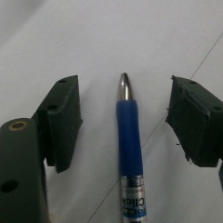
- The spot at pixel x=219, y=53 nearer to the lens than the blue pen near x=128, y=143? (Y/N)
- N.
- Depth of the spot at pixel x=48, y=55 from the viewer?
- 11.8 cm.
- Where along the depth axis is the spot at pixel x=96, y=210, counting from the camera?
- 10.5 cm.
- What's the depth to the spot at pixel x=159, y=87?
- 11.8 cm.
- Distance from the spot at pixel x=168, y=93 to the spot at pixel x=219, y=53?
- 4.3 cm.
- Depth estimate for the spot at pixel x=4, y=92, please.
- 11.3 cm.
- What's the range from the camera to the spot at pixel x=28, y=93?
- 11.4 cm.
